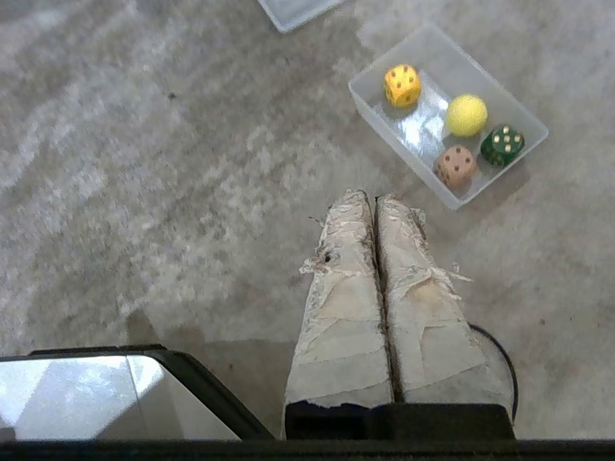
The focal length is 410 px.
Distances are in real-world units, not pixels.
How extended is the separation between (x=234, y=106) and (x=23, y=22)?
1.675 feet

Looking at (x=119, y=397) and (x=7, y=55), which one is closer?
(x=119, y=397)

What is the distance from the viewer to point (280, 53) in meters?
0.774

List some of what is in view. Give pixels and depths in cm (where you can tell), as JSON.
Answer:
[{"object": "dark cable", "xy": [507, 358]}, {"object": "pinkish-brown die", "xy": [455, 166], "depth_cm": 61.8}, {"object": "tennis ball", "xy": [466, 115], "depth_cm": 62.9}, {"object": "dark green die", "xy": [503, 145], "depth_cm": 61.3}, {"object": "clear box", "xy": [367, 103]}, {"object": "yellow die", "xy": [402, 85], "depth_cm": 66.2}]

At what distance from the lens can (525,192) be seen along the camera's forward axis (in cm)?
64.4

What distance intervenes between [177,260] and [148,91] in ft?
1.103

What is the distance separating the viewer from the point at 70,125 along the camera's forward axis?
80.6 cm

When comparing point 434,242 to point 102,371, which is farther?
point 434,242

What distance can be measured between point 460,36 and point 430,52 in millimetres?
93

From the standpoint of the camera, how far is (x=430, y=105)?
70.2 centimetres

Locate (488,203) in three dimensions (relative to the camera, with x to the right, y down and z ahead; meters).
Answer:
(0.293, -0.044, 0.648)

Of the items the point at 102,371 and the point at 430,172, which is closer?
the point at 102,371

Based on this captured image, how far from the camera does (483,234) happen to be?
0.638 m

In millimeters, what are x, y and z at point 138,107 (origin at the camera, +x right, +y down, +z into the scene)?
(-315, -230, 791)

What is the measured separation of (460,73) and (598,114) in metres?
0.245

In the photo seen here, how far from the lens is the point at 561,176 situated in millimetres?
642

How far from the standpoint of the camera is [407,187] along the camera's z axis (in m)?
0.676

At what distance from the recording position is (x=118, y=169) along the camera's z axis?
766mm
